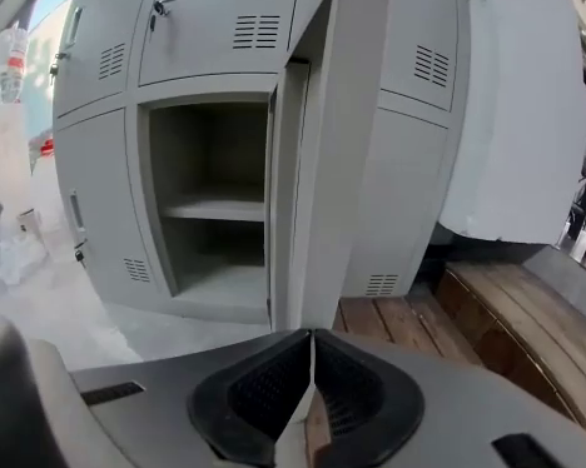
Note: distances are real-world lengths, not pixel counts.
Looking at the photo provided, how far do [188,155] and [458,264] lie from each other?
74.0cm

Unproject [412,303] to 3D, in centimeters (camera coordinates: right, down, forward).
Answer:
(28.5, 17.1, 38.7)

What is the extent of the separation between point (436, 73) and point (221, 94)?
0.361m

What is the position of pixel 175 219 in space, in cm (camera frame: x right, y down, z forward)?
(-28.9, -3.5, 43.8)

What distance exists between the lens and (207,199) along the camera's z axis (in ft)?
1.416

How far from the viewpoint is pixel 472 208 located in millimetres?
261

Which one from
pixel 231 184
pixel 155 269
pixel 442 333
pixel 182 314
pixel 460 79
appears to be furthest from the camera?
pixel 231 184

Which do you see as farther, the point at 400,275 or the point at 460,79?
the point at 400,275

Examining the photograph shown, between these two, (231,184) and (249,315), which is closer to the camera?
(249,315)

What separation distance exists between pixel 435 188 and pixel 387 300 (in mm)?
276

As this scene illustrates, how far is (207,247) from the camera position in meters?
0.619

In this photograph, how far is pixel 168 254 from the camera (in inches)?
16.26

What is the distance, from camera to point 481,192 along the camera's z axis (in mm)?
251

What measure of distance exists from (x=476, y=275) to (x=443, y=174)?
257mm

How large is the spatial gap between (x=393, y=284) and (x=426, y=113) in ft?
1.197

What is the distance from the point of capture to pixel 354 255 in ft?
1.207

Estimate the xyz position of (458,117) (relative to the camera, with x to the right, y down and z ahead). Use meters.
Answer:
(0.294, -0.218, 0.234)

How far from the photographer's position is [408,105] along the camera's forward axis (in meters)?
0.241

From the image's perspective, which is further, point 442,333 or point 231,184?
point 231,184

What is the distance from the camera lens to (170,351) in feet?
1.219

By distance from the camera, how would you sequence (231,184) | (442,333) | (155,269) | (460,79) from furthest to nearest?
1. (231,184)
2. (155,269)
3. (442,333)
4. (460,79)

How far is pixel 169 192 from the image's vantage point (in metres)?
0.396

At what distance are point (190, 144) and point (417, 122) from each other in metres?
0.519
